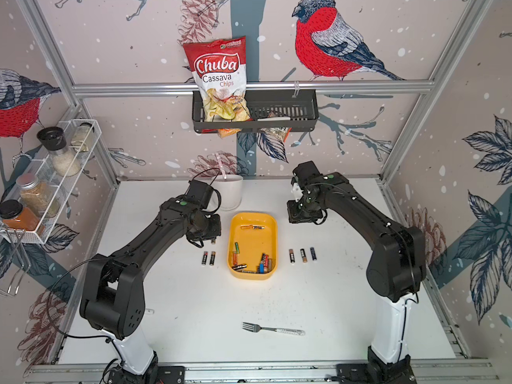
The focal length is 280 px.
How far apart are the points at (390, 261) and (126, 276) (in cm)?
46.8
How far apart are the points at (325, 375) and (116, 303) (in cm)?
62.5
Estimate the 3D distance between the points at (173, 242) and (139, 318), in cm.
16.6
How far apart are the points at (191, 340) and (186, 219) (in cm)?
41.7
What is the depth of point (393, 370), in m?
0.635
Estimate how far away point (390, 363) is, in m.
0.636
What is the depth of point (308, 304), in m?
0.889
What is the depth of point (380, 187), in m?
1.225
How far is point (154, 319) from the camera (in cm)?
86.2
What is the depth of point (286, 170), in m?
1.257
